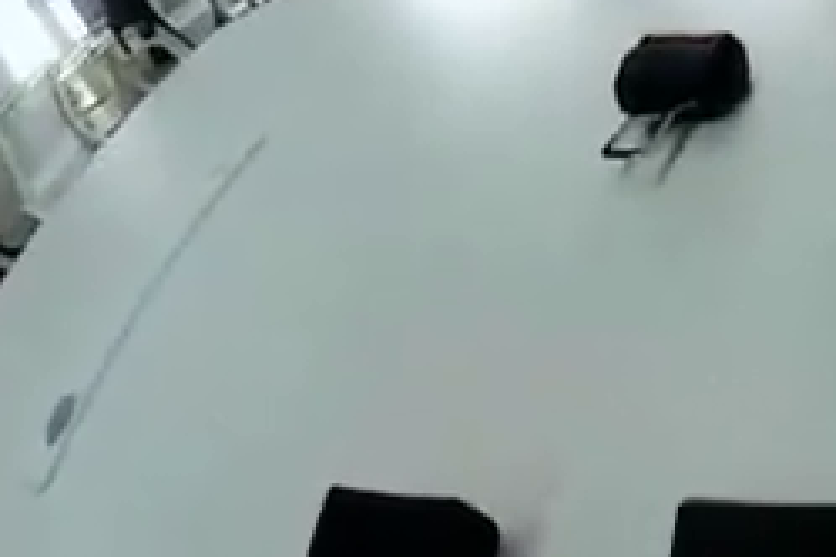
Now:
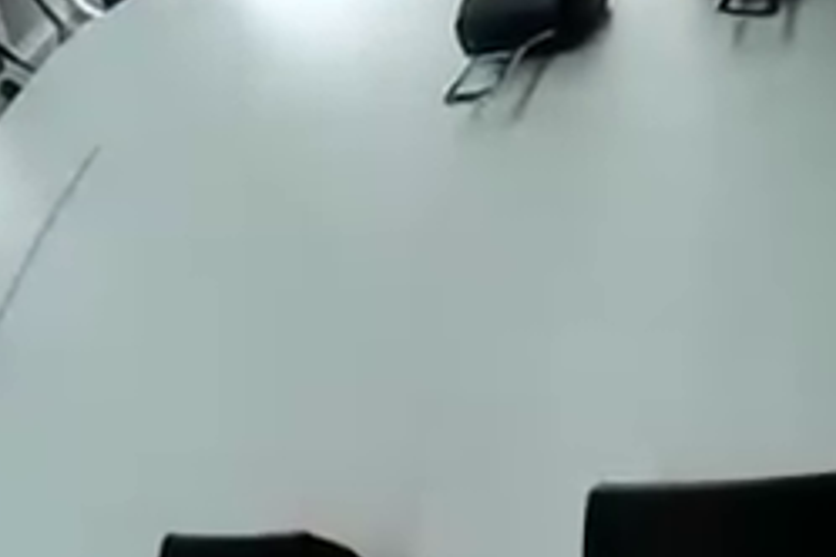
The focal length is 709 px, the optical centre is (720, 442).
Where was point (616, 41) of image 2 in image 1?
[755, 115]
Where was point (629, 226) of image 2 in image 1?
[751, 281]
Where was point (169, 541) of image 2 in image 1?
[333, 491]
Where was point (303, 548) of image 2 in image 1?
[451, 511]
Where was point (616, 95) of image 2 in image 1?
[752, 162]
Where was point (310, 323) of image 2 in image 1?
[469, 329]
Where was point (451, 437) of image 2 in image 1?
[584, 439]
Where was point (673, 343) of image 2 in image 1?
[777, 384]
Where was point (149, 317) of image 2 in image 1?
[316, 302]
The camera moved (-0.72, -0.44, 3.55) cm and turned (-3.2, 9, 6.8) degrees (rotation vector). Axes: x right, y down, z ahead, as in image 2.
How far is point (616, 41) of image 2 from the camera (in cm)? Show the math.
In image 1: (755, 115)
Lens distortion: too large to triangulate
Depth ≈ 23.6 cm
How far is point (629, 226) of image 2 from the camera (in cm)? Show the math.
In image 1: (751, 281)
Lens distortion: too large to triangulate
Depth ≈ 19.4 cm
